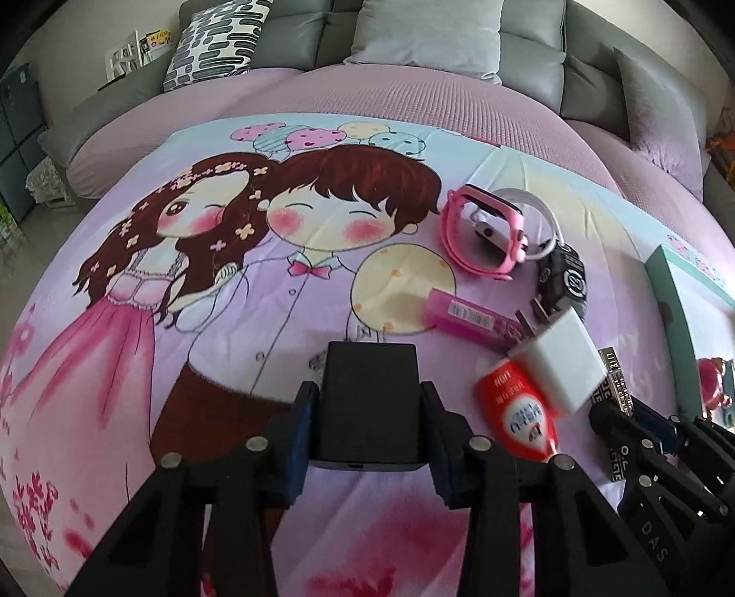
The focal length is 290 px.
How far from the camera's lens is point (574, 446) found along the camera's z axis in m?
0.112

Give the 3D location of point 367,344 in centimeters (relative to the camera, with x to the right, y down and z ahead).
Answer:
(0.0, 1.9, 12.0)

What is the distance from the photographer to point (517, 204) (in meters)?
0.216

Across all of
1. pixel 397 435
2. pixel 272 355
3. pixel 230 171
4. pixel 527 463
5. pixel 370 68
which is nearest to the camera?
pixel 527 463

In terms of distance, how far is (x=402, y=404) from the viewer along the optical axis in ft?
0.340

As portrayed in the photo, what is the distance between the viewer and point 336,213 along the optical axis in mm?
199

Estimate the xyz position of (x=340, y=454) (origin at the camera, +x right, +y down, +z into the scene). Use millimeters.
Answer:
(-9, 54, 91)

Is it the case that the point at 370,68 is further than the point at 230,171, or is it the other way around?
the point at 370,68

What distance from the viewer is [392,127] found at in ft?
0.974

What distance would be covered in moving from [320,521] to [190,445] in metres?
0.072

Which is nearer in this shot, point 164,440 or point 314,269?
point 164,440

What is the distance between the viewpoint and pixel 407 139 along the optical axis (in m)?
0.277

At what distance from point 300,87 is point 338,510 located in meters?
0.628

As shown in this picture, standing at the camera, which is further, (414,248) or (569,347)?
(414,248)

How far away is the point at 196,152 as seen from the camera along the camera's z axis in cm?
26.5

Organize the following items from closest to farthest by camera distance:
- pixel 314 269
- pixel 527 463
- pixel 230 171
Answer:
pixel 527 463, pixel 314 269, pixel 230 171

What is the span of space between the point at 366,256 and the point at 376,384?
0.302ft

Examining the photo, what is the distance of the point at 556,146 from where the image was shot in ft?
1.155

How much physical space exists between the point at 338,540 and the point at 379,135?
0.334 metres

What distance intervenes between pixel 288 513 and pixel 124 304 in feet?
0.556

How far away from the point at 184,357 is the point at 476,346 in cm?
15.9

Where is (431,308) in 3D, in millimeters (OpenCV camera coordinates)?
(34, 5, 152)

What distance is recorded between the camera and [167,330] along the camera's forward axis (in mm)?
142
